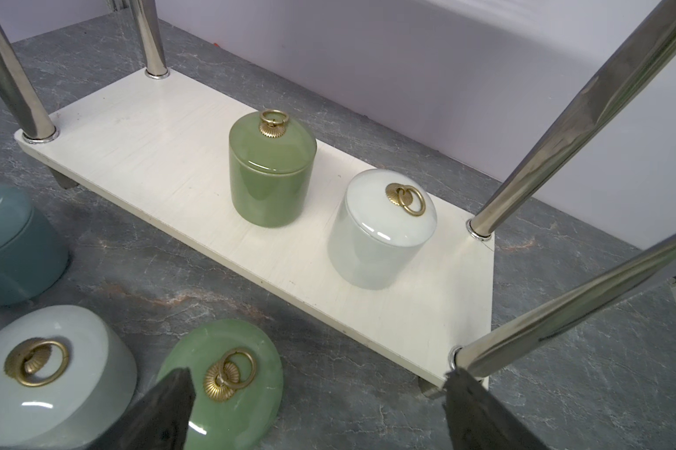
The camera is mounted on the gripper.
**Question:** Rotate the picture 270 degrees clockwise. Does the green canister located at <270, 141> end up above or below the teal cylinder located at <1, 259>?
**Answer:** above

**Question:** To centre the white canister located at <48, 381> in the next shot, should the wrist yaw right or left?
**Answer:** left

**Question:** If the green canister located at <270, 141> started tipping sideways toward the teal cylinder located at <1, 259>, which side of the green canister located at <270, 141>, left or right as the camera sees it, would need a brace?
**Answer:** left

